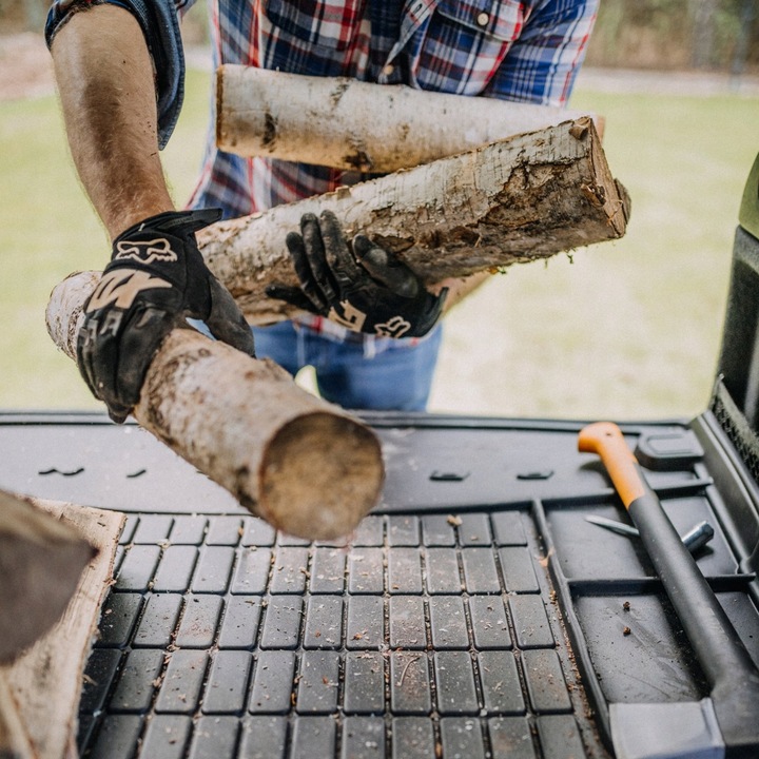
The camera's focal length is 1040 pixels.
Please estimate the real-world length of the log with white bark at pixel (442, 213), taking its longest visible dimension. (Unit: millimeters) 394 millimetres
The log end grain at pixel (320, 475) width? (Unit: millimeters) 95 millimetres
How wide should I open the fingers to get around the log with white bark at pixel (442, 213)? (Unit: millimeters) 111 millimetres
Need depth of the log end grain at pixel (320, 475) from the camera. (Unit: millimeters) 747 millimetres
Tell me which of the log with white bark at pixel (442, 213) and the black work glove at pixel (151, 306) is more distant from the lens. the log with white bark
